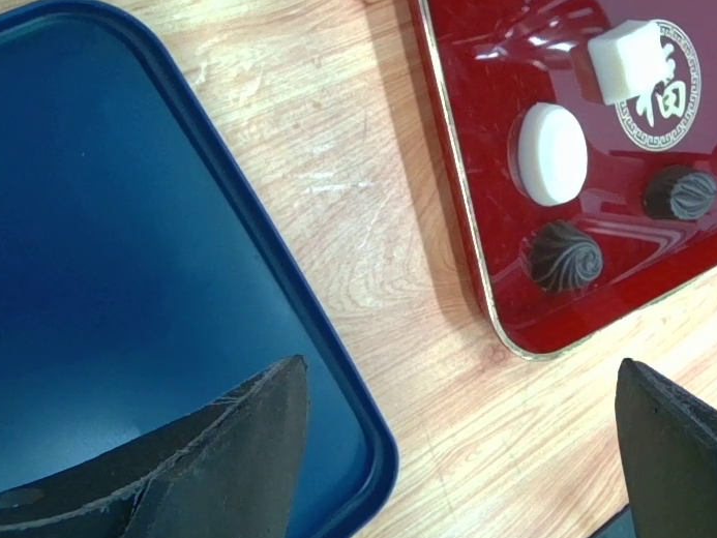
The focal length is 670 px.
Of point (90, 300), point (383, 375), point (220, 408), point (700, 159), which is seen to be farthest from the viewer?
point (700, 159)

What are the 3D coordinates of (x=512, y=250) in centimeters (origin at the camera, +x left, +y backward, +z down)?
(-6.1, -26.1, -0.7)

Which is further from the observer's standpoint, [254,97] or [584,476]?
[584,476]

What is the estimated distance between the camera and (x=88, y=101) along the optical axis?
7.73 inches

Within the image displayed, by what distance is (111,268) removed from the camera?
204 millimetres

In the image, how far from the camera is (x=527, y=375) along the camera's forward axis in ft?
0.909

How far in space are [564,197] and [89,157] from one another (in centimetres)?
16.3

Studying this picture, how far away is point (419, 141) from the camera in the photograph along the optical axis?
24.0 cm

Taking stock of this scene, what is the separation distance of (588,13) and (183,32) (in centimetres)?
15.4

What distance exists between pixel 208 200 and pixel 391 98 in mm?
71

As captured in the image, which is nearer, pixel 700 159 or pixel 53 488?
pixel 53 488

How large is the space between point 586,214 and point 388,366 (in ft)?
0.349

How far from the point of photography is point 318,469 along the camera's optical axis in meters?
0.240

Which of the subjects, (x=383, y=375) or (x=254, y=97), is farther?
(x=383, y=375)

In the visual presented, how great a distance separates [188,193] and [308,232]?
4.0cm

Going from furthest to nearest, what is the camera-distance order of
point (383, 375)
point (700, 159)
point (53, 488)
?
point (700, 159)
point (383, 375)
point (53, 488)

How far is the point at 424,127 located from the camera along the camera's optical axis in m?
0.240

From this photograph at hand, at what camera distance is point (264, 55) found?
0.703 ft

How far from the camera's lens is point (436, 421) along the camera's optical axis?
10.30 inches

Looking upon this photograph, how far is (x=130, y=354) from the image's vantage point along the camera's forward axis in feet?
0.688

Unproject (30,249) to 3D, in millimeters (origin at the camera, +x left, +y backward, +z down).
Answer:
(87, -196, -5)

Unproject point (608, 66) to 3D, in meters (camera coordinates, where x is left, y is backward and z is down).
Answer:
(-0.099, -0.258, -0.081)

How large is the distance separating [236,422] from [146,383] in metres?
0.116
